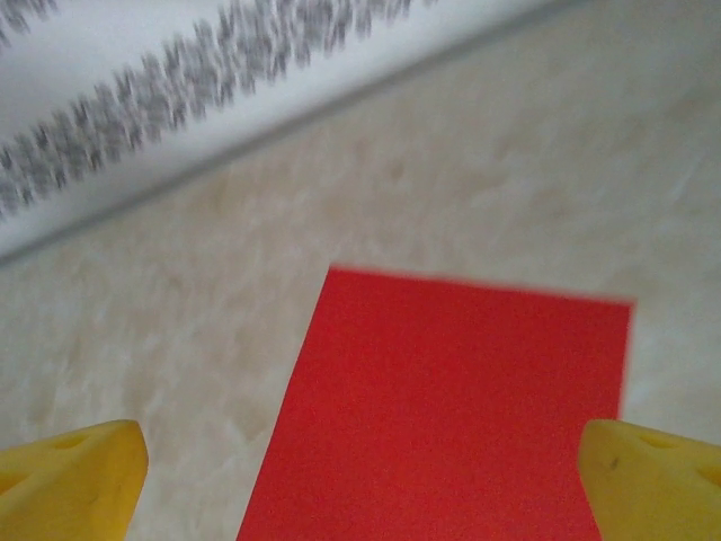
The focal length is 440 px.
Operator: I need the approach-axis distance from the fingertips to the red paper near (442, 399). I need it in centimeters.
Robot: 12.9 cm
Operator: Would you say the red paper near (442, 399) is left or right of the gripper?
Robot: right
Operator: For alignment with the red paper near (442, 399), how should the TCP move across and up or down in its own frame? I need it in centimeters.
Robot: 4.7 cm to the right and 10.2 cm down
